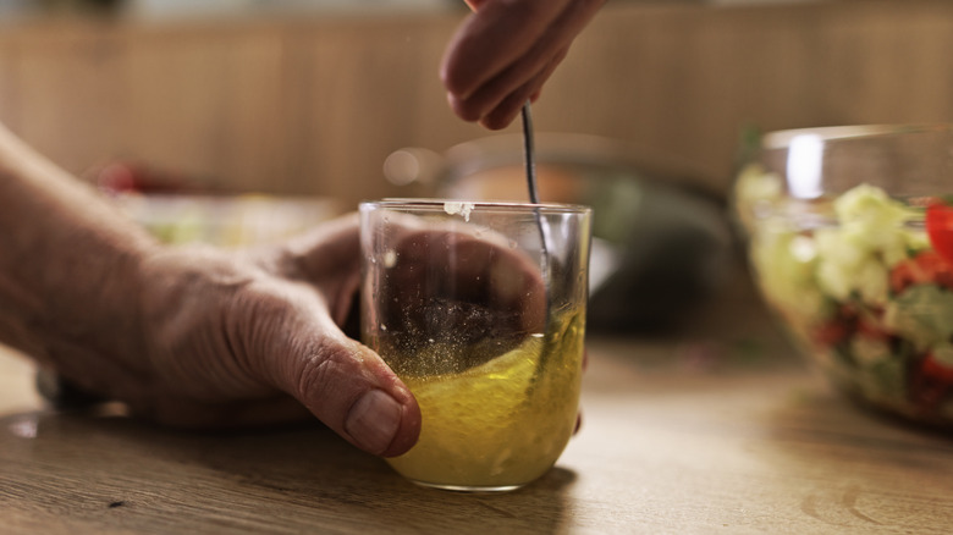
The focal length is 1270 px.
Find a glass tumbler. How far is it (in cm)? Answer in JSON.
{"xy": [480, 331], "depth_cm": 37.1}
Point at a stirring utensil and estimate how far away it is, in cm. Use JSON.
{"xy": [544, 242], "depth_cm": 38.1}
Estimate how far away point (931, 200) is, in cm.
45.4
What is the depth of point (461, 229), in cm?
37.3
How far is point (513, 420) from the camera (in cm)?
37.4
